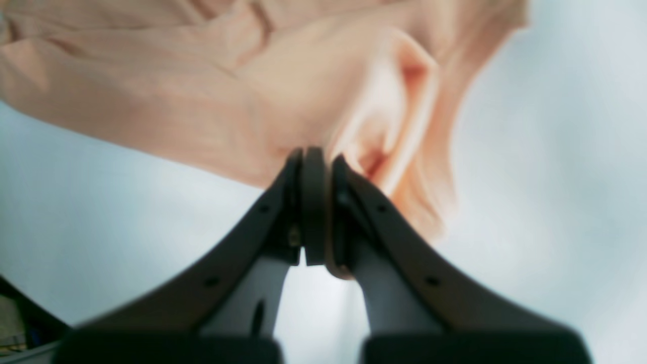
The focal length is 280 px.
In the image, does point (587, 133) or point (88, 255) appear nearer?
point (587, 133)

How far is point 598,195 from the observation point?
0.582ft

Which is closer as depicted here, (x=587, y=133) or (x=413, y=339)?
(x=413, y=339)

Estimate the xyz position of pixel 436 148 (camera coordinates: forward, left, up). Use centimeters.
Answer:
(18.9, -7.7, 2.3)

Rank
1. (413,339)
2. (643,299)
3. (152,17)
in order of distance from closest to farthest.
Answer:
(413,339)
(643,299)
(152,17)

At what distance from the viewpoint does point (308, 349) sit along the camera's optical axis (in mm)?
226

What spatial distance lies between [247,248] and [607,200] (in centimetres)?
22.9

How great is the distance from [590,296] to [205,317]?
0.237 metres

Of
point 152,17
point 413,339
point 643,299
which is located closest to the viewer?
point 413,339

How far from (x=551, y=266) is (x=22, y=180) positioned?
53.8cm

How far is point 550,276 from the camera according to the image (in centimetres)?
18.3

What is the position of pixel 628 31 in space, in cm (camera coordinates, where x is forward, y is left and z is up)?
(17.6, -19.9, 9.9)

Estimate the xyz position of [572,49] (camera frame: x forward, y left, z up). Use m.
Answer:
(0.185, -0.168, 0.090)

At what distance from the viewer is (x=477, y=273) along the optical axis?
195mm

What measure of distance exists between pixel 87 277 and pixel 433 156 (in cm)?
36.5

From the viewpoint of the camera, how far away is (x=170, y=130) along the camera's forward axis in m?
0.246

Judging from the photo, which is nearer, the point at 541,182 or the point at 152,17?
the point at 541,182

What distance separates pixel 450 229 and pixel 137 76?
29.4cm

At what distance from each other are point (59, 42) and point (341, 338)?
15.33 inches

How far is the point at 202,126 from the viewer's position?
0.778ft

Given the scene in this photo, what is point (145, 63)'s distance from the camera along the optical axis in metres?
0.251

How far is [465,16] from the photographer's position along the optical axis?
0.189m

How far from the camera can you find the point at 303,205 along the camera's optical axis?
0.093m
